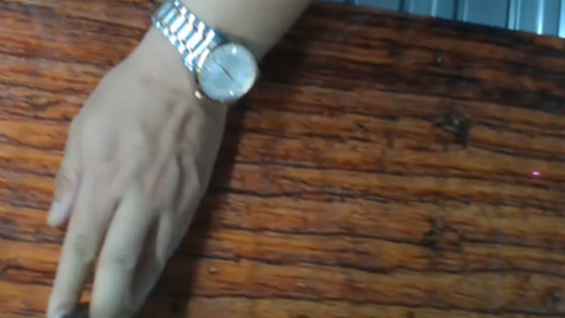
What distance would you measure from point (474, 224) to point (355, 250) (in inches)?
3.41

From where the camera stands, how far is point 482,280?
46.3 cm

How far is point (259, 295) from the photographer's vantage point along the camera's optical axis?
0.43m

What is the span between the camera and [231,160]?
0.43 metres

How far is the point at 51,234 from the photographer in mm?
403

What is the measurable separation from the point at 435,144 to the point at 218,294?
181 mm

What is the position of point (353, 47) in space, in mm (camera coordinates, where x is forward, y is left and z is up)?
(463, -49, 78)

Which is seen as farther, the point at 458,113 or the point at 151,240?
the point at 458,113

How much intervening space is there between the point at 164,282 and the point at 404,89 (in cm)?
21.1

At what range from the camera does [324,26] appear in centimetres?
46.0

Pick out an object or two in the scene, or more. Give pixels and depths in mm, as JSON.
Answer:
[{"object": "silver watch", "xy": [218, 63], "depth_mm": 362}]

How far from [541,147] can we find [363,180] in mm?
132

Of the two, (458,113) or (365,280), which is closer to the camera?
(365,280)

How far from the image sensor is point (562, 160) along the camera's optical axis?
0.49 m

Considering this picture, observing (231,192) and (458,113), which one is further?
(458,113)

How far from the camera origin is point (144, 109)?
1.198 feet

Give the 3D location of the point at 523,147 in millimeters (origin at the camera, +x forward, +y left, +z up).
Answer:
(481, -168, 8)

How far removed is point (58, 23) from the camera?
41.9 cm
